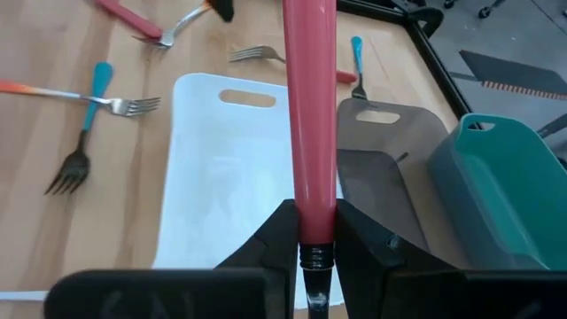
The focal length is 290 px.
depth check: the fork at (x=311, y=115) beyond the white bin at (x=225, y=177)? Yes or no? No
